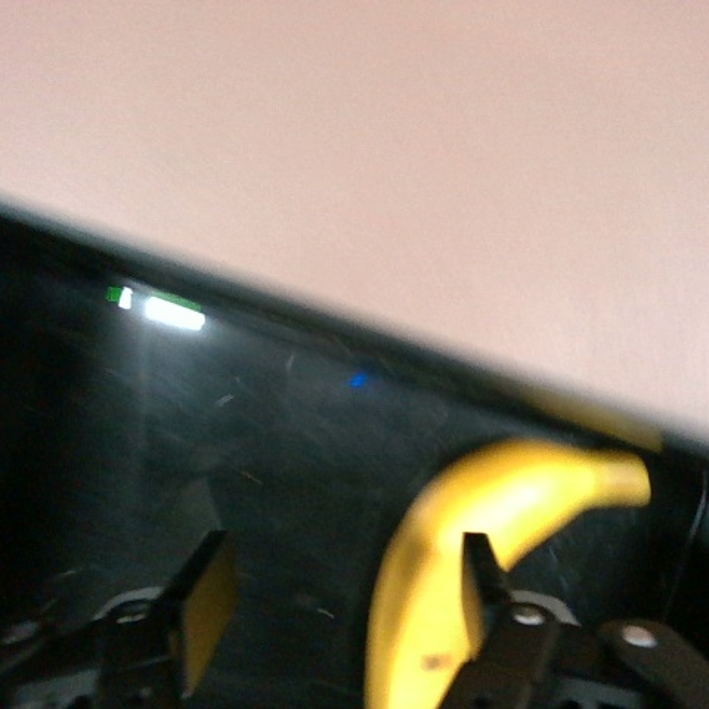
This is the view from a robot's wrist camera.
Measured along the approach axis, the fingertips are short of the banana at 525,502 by 2.0 inches.
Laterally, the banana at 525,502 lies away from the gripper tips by 2.5 inches right.
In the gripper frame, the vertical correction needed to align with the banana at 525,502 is 0.2 inches up.
